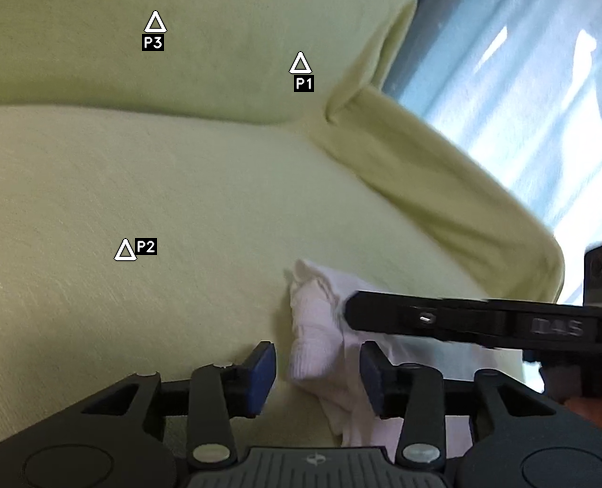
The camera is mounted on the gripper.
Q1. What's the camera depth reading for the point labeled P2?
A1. The depth is 168 mm.

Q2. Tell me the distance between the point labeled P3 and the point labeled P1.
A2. Straight line: 273 mm.

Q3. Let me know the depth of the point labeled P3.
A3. The camera is 258 mm from the point labeled P3.

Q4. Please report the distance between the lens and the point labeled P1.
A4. It's roughly 486 mm from the lens.

